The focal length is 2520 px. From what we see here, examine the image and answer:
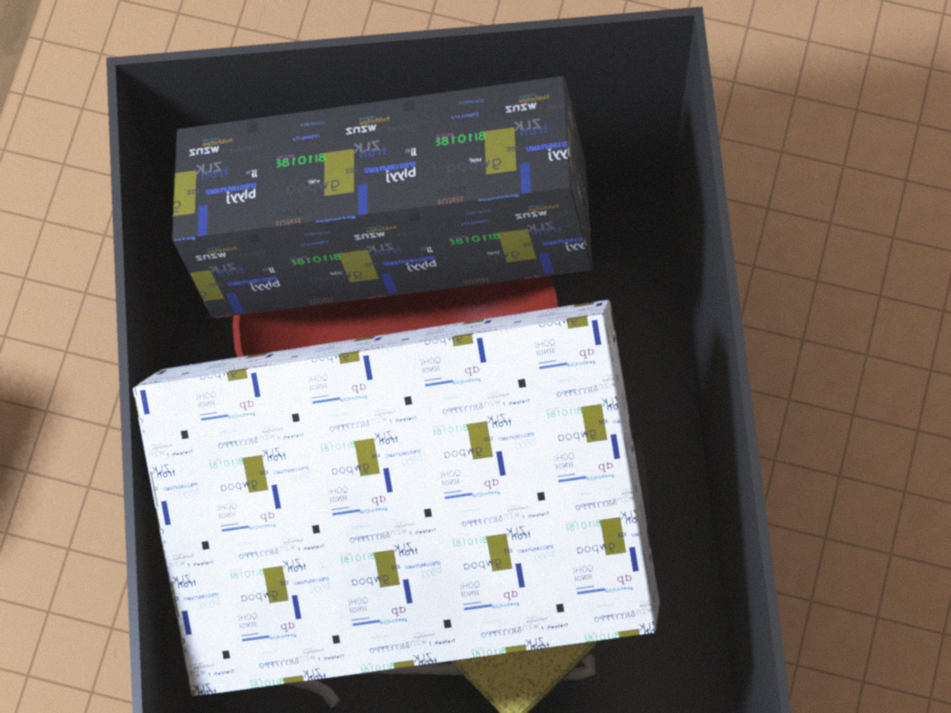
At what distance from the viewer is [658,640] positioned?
138.2cm

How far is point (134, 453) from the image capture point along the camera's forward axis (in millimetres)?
1207

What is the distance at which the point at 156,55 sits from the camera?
126.4 centimetres

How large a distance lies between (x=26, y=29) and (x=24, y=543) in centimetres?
119.9

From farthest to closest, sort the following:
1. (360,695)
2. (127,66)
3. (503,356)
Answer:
(360,695) > (127,66) > (503,356)

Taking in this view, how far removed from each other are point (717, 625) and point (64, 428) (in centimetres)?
38.5

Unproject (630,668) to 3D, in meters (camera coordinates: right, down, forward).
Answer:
(0.085, 0.170, 1.378)

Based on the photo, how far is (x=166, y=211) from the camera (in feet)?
4.718

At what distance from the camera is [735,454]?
1.250m

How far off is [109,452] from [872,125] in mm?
483

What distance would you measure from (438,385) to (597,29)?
0.216 metres

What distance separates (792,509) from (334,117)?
1.176 feet

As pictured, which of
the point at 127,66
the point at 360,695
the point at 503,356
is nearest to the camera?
the point at 503,356

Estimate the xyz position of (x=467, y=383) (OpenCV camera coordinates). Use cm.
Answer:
(-0.4, 1.2, 117.6)

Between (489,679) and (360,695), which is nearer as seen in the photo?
(489,679)

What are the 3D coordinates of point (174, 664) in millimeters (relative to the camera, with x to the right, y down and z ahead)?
(-154, 158, 1293)

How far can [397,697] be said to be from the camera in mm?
1375

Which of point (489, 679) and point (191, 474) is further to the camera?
point (489, 679)

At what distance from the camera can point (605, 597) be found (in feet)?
3.885

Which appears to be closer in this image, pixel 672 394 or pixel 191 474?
pixel 191 474

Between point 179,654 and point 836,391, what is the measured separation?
40.1 centimetres

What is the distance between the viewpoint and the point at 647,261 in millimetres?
1454

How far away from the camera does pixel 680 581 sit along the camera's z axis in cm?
139.3
